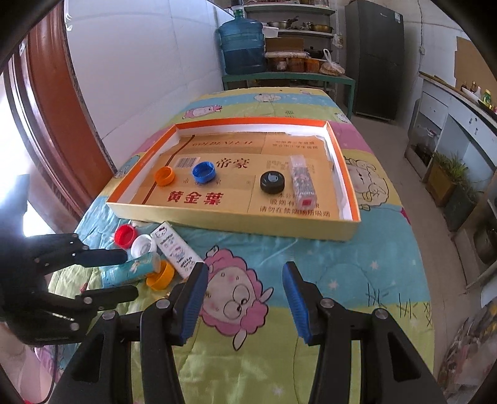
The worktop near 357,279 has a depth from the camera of 0.15 metres.
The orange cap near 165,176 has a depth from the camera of 0.26 metres.
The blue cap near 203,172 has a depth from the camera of 0.25 metres.
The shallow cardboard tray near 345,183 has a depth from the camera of 0.19 metres.
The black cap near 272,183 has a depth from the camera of 0.22 metres.
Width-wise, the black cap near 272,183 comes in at 0.03 metres.
